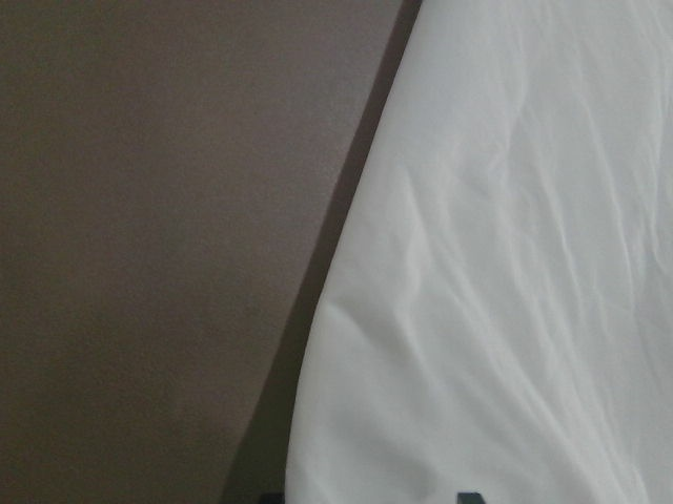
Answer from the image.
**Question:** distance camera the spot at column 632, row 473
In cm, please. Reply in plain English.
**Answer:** Looks like 25.7 cm.

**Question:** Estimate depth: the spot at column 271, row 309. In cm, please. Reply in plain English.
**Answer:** The camera is 15.7 cm from the spot at column 271, row 309.

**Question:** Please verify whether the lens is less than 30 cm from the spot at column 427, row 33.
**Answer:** Yes

